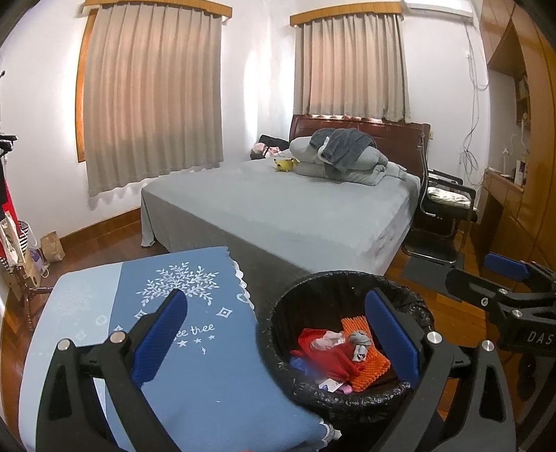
the point at (437, 313) depth estimate (m): 0.95
which nearer the point at (390, 80) or the blue cloth at (188, 374): blue cloth at (188, 374)
camera range to the point at (386, 267) (m): 1.11
Distance (the point at (139, 246), the blue cloth at (188, 374)) (m): 1.75
the point at (343, 359) depth from viewpoint (m): 0.38
